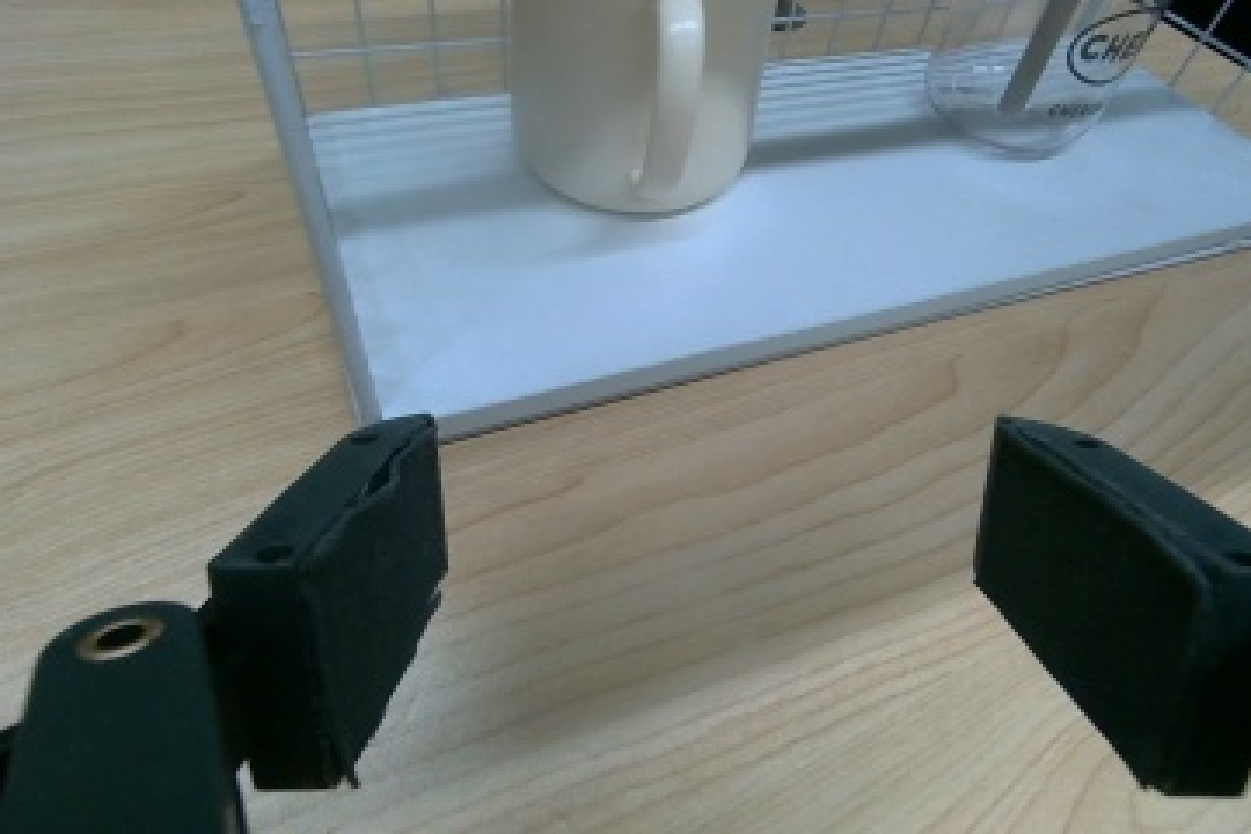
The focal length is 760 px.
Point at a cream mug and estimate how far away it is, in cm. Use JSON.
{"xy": [637, 71], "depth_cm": 21.1}
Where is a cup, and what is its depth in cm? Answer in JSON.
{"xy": [1033, 60], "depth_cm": 27.1}
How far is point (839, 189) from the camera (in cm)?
27.9
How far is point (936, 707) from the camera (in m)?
0.180
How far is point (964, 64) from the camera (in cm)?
29.1
